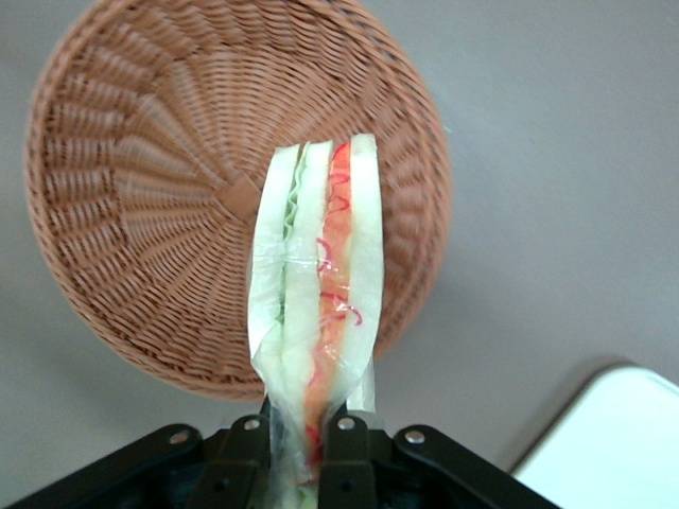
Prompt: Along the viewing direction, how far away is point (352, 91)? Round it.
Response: Approximately 0.29 meters.

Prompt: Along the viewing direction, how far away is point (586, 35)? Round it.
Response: Approximately 0.28 meters.

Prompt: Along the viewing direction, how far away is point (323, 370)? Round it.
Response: Approximately 0.14 meters.

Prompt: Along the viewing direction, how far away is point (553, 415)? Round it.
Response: Approximately 0.35 meters.

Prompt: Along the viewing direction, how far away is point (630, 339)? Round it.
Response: Approximately 0.33 meters.

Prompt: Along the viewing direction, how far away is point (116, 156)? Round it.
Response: Approximately 0.32 meters.

